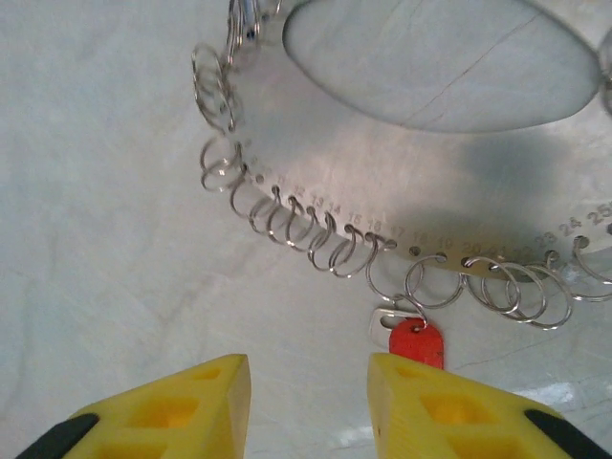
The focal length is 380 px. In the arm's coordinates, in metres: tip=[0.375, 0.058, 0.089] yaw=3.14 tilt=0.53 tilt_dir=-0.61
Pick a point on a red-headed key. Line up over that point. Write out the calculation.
Red-headed key: at (418, 342)
Spot straight below the gripper: (384, 284)
Offset right in the picture ≈ 0.015 m
Offset up in the picture ≈ -0.023 m
Picture right, in the arm's axes = (cos(yaw), sin(yaw)) = (cos(3.14), sin(3.14)) = (-1.000, 0.002)
Picture up, in the arm's axes = (-sin(yaw), cos(yaw)) = (-0.002, -1.000)
Move = offset right × picture right + offset up × picture up = 0.015 × (-1.000, 0.002) + (-0.023) × (-0.002, -1.000) = (-0.015, 0.023) m
Target = tip + move = (0.375, 0.058) + (-0.015, 0.023) = (0.360, 0.081) m
Length of the move = √((-0.015)² + 0.023²) = 0.027 m
Lined up before moving (within 0.02 m)? 0.027 ≥ 0.02, so no
